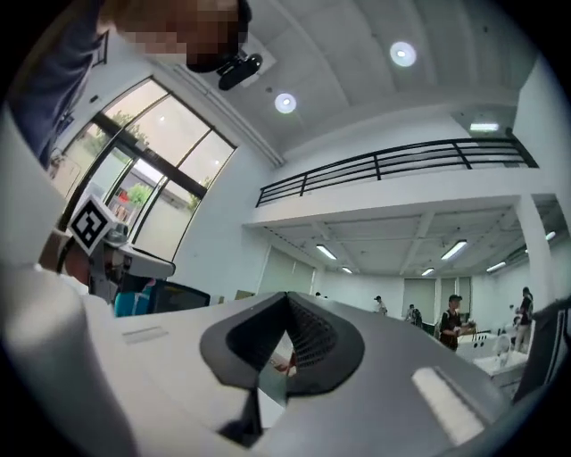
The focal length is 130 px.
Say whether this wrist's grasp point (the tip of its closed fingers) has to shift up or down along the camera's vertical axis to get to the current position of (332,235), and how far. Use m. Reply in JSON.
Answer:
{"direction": "down", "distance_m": 0.151}

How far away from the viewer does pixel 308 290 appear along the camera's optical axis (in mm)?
5743

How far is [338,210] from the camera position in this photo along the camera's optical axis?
186.7 cm

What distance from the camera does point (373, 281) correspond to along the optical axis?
4.906m

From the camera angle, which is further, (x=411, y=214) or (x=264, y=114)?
(x=264, y=114)

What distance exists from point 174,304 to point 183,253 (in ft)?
6.957

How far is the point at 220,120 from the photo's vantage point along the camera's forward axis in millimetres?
2915

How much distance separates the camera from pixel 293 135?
3896 millimetres

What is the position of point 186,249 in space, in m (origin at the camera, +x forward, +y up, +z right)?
(2.415, -0.486, -2.142)

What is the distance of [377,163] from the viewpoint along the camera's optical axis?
1.911 m

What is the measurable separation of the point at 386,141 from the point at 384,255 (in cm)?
295.7

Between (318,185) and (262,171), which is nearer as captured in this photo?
(318,185)

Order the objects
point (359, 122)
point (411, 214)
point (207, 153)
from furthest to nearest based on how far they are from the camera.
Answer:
1. point (207, 153)
2. point (359, 122)
3. point (411, 214)

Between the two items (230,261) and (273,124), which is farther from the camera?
(273,124)

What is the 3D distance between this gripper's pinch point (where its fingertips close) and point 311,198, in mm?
2286

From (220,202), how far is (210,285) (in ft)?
6.511

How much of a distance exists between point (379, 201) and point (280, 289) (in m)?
4.094

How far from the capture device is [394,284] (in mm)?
4329

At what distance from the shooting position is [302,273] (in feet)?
18.018

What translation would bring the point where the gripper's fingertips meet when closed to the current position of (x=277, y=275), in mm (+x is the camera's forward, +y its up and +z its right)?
(4310, -1617, -329)

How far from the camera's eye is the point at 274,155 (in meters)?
3.970

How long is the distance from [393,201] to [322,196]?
106.1 cm

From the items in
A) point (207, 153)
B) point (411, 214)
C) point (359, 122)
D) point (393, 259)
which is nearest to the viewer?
point (411, 214)

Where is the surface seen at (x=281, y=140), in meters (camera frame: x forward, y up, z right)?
(4.180, 2.970, -0.218)

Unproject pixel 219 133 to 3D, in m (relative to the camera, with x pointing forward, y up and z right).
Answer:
(3.177, 2.684, -1.956)

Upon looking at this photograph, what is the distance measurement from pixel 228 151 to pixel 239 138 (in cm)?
48.9

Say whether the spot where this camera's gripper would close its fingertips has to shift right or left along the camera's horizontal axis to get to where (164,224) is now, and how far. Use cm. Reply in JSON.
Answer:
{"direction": "left", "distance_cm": 263.7}
